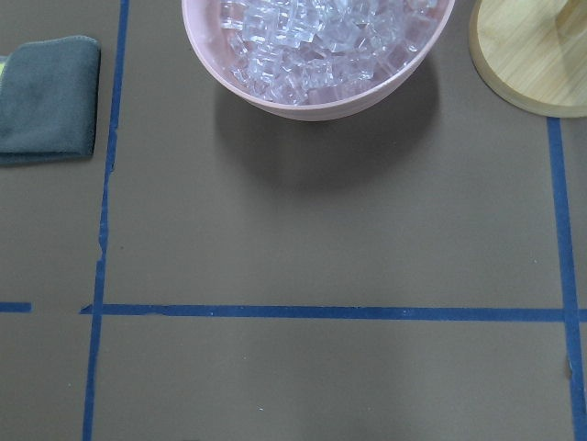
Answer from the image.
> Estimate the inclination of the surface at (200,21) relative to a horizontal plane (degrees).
68
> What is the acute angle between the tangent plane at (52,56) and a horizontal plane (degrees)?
4
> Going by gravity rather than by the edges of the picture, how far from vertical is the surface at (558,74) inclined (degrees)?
88
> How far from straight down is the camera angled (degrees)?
14
